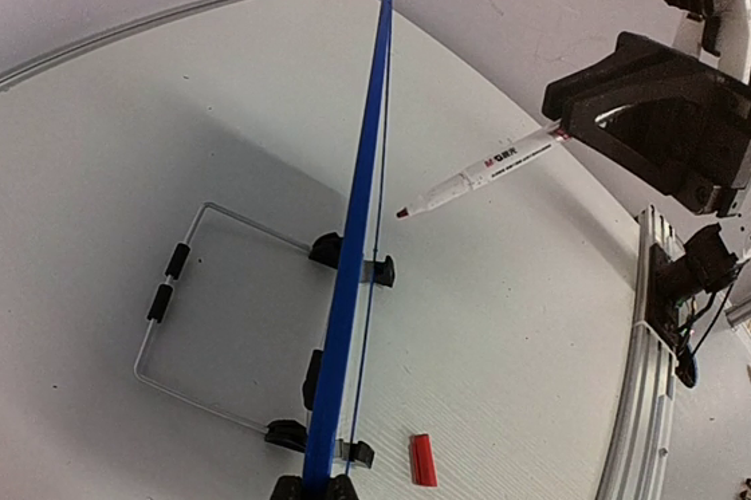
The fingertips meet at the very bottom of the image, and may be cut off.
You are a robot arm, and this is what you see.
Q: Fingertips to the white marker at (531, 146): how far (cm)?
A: 15.5cm
